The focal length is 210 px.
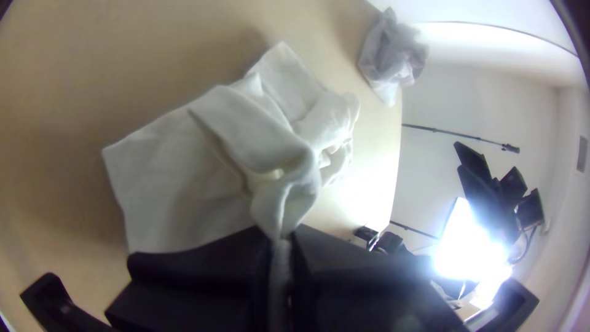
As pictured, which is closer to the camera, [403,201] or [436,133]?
[436,133]

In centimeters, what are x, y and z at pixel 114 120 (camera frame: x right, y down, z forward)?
(-17.9, -5.3, 17.4)

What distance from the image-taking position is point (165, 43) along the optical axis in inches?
7.34

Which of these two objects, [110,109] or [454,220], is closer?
[110,109]

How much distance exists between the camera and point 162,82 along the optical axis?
199mm

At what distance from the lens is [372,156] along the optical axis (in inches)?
20.94

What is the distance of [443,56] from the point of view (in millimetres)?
1022

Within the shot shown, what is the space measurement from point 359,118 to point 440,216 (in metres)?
1.372

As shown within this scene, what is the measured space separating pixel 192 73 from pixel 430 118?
1.568 metres

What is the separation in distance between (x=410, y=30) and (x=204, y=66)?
55.9cm

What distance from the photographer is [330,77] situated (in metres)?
0.365

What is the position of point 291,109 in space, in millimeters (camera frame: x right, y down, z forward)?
(16, -84, 283)

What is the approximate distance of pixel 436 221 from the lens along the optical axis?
1.283 meters

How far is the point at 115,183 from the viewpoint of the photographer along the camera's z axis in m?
0.178

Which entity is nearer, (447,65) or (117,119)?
(117,119)

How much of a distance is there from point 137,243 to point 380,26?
0.665 meters

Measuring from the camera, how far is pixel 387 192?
669 mm
